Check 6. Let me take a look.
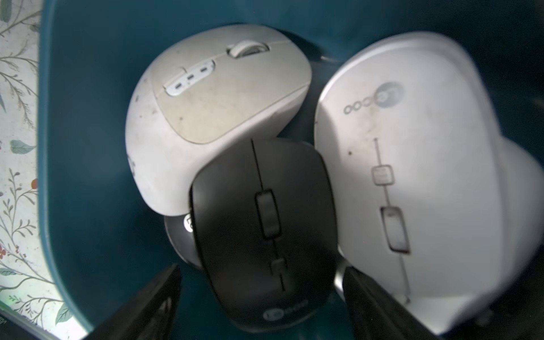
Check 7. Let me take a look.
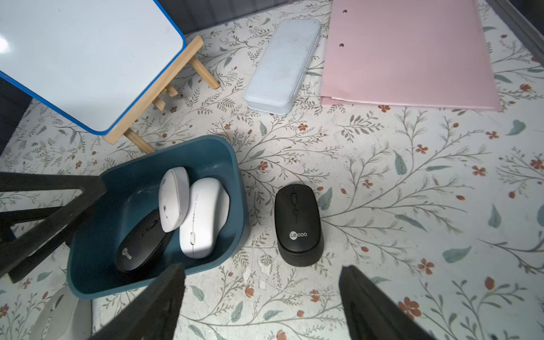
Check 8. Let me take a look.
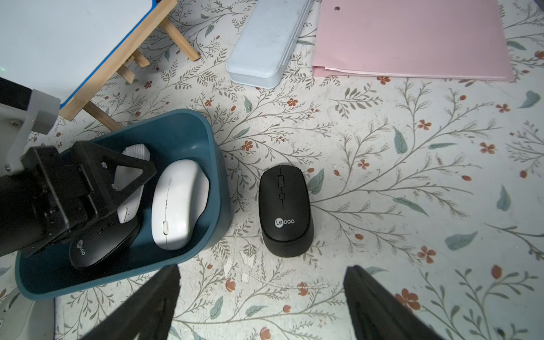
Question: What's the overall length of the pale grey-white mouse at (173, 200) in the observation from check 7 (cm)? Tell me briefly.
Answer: Estimated 8.6 cm.

